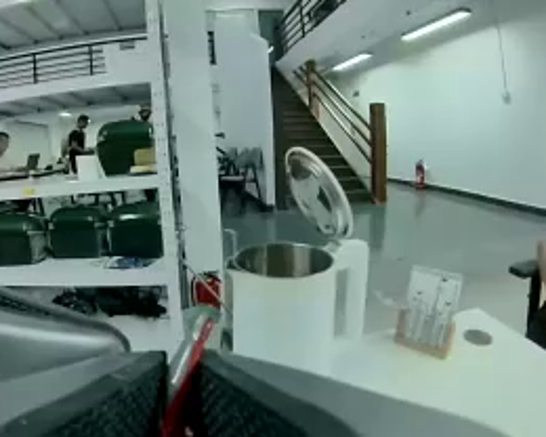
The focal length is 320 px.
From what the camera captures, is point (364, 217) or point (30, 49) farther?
point (364, 217)

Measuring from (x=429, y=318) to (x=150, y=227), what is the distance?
1206 mm

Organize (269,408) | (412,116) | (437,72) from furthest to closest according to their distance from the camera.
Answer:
(412,116) → (437,72) → (269,408)

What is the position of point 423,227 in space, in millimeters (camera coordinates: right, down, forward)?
(1514, 102, 3211)

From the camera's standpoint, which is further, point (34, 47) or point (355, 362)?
point (34, 47)

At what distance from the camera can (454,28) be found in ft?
12.723

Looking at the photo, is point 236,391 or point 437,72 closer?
point 236,391

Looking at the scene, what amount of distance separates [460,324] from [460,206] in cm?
387.0

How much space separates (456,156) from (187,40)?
4.214m

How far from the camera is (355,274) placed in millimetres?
473

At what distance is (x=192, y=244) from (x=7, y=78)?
7512mm

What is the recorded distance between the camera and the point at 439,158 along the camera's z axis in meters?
4.694

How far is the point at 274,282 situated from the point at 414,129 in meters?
5.471

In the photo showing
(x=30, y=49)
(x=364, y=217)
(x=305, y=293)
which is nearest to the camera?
(x=305, y=293)

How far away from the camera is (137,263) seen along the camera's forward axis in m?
1.347

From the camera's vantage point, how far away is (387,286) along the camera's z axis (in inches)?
94.81

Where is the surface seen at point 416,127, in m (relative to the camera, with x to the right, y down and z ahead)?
(2.356, -1.421, 5.025)

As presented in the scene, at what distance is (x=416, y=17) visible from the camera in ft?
13.425

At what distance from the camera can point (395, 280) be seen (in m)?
2.405

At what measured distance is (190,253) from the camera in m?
1.715

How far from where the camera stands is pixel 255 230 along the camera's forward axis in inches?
132.25

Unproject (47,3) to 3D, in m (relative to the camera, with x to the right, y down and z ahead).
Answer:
(-0.929, -0.954, 0.967)

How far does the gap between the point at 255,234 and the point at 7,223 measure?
2338 mm
